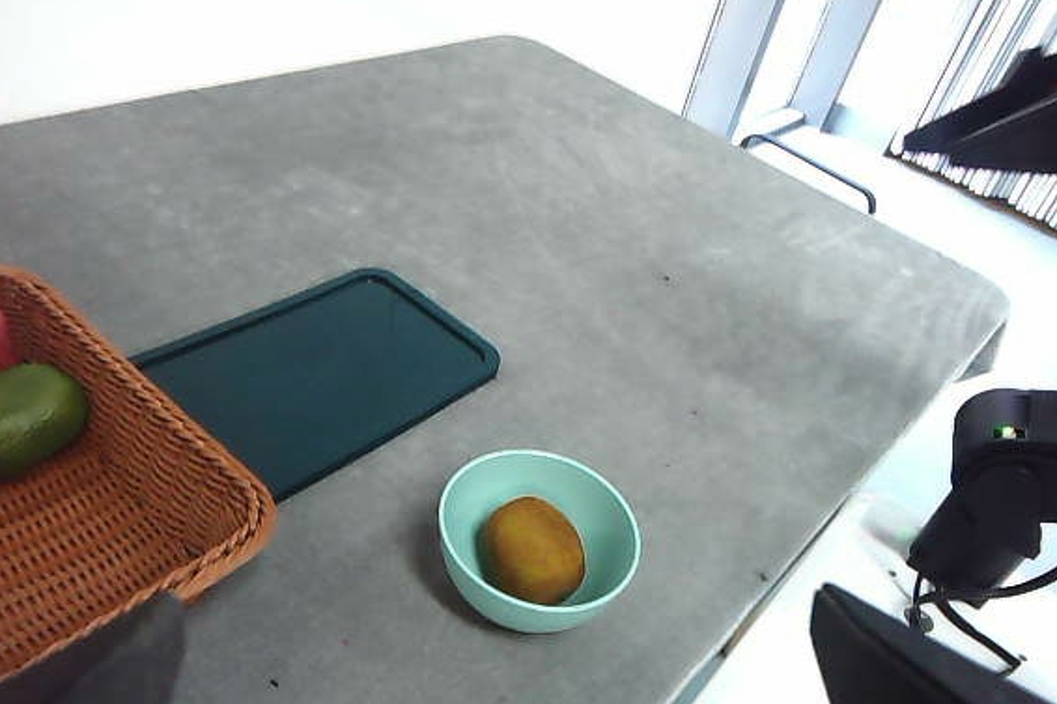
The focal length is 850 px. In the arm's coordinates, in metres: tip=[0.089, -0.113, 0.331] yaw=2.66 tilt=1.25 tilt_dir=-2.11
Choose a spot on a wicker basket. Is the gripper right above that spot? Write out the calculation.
Wicker basket: pixel (8, 570)
Where the gripper would land: below the picture
Error right in the picture ≈ -0.218 m
Error up in the picture ≈ 0.220 m
Picture right, in the arm's axes = (cos(yaw), sin(yaw)) = (cos(2.66), sin(2.66)) = (-0.886, 0.463)
Picture up, in the arm's axes = (-sin(yaw), cos(yaw)) = (-0.463, -0.886)
Move = error right * picture right + error up * picture up = -0.218 * (-0.886, 0.463) + 0.220 * (-0.463, -0.886) = (0.091, -0.296) m
New position = tip + move = (0.089, -0.113) + (0.091, -0.296) = (0.180, -0.409) m
Distance to move = sqrt(0.091^2 + (-0.296)^2) = 0.310 m
Lined up (within 0.02 m)? 0.310 >= 0.02, so no
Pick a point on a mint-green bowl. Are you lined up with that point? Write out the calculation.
Mint-green bowl: pixel (497, 477)
Where the gripper would land: below the picture
Error right in the picture ≈ 0.041 m
Error up in the picture ≈ 0.309 m
Picture right, in the arm's axes = (cos(yaw), sin(yaw)) = (cos(2.66), sin(2.66)) = (-0.886, 0.463)
Picture up, in the arm's axes = (-sin(yaw), cos(yaw)) = (-0.463, -0.886)
Move = error right * picture right + error up * picture up = 0.041 * (-0.886, 0.463) + 0.309 * (-0.463, -0.886) = (-0.179, -0.255) m
New position = tip + move = (0.089, -0.113) + (-0.179, -0.255) = (-0.090, -0.368) m
Distance to move = sqrt((-0.179)^2 + (-0.255)^2) = 0.312 m
Lined up (within 0.02 m)? 0.312 >= 0.02, so no
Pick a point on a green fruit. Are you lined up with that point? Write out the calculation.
Green fruit: pixel (28, 411)
Where the gripper would land: below the picture
Error right in the picture ≈ -0.228 m
Error up in the picture ≈ 0.291 m
Picture right, in the arm's axes = (cos(yaw), sin(yaw)) = (cos(2.66), sin(2.66)) = (-0.886, 0.463)
Picture up, in the arm's axes = (-sin(yaw), cos(yaw)) = (-0.463, -0.886)
Move = error right * picture right + error up * picture up = -0.228 * (-0.886, 0.463) + 0.291 * (-0.463, -0.886) = (0.067, -0.363) m
New position = tip + move = (0.089, -0.113) + (0.067, -0.363) = (0.156, -0.476) m
Distance to move = sqrt(0.067^2 + (-0.363)^2) = 0.369 m
Lined up (within 0.02 m)? 0.369 >= 0.02, so no
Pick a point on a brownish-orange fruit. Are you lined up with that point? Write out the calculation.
Brownish-orange fruit: pixel (535, 557)
Where the gripper would land: below the picture
Error right in the picture ≈ 0.063 m
Error up in the picture ≈ 0.248 m
Picture right, in the arm's axes = (cos(yaw), sin(yaw)) = (cos(2.66), sin(2.66)) = (-0.886, 0.463)
Picture up, in the arm's axes = (-sin(yaw), cos(yaw)) = (-0.463, -0.886)
Move = error right * picture right + error up * picture up = 0.063 * (-0.886, 0.463) + 0.248 * (-0.463, -0.886) = (-0.171, -0.191) m
New position = tip + move = (0.089, -0.113) + (-0.171, -0.191) = (-0.082, -0.304) m
Distance to move = sqrt((-0.171)^2 + (-0.191)^2) = 0.256 m
Lined up (within 0.02 m)? 0.256 >= 0.02, so no
